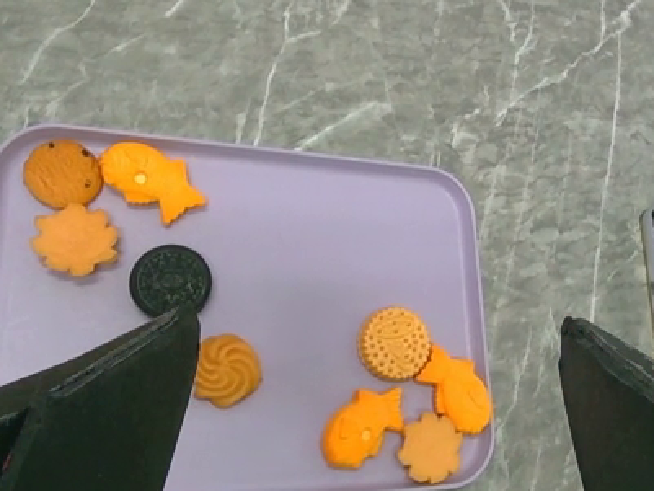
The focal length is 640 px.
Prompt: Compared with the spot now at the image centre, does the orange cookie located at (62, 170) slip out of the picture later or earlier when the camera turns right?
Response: earlier

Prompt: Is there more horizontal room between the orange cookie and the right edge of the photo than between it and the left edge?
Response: yes

